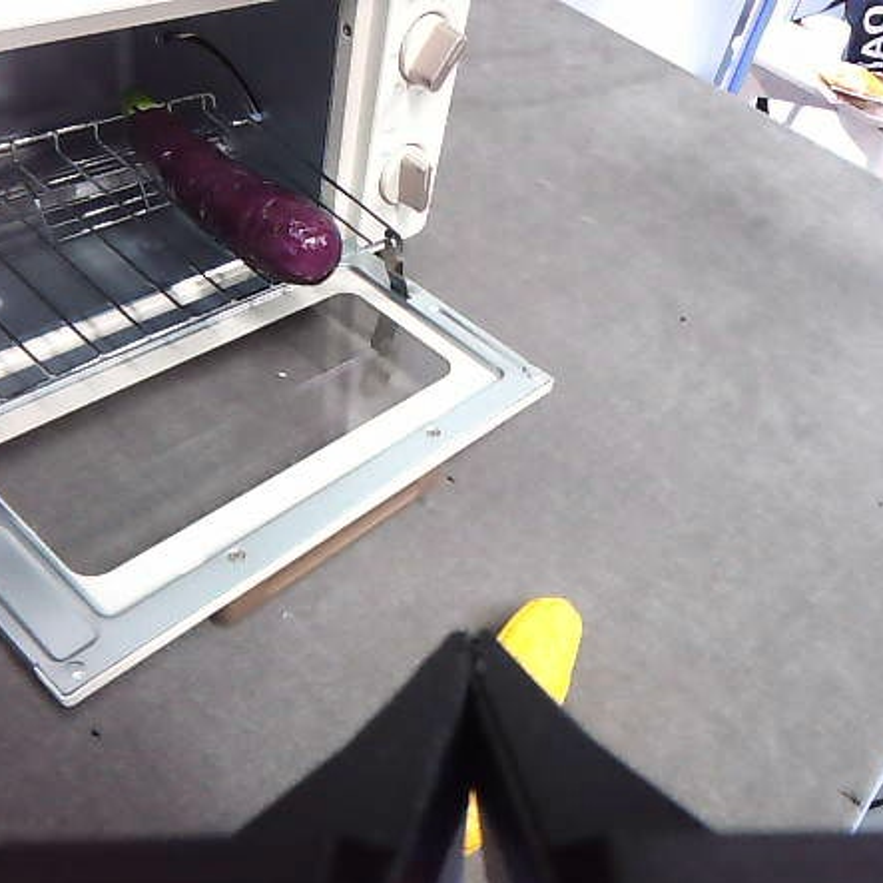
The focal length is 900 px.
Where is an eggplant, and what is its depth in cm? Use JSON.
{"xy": [276, 228], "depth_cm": 42.4}
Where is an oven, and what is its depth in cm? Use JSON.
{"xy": [120, 423], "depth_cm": 47.3}
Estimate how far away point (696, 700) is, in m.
0.433
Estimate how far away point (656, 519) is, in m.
0.506
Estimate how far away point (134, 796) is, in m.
0.351
